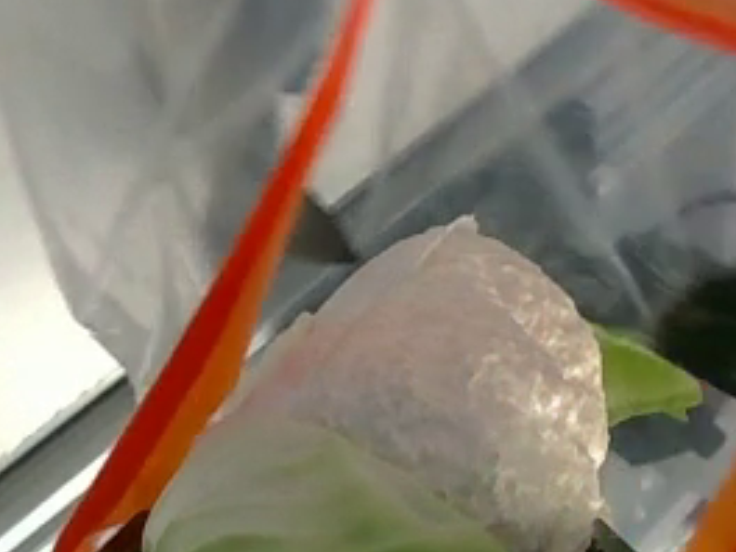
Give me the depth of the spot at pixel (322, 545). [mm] Looks like 98mm.
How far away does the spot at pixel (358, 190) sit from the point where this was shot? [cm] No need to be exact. 39cm.
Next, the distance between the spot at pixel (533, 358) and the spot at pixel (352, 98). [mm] About 263mm apart.
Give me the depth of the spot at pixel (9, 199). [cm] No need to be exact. Depth: 34cm.
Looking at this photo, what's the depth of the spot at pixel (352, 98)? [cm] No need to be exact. That's 38cm.
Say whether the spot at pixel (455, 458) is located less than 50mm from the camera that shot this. Nope
